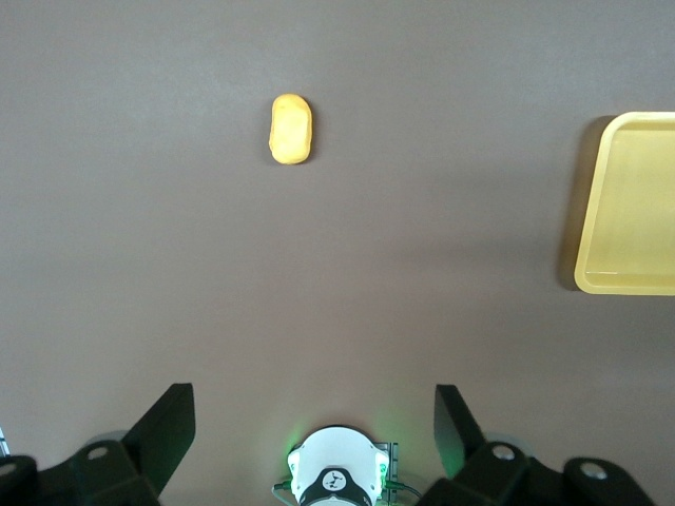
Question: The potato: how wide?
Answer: The potato: about 2.2 in.

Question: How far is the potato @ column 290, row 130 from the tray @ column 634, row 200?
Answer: roughly 19.8 in

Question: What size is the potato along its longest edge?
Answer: About 3.7 in.

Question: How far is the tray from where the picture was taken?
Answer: Looks like 23.1 in.

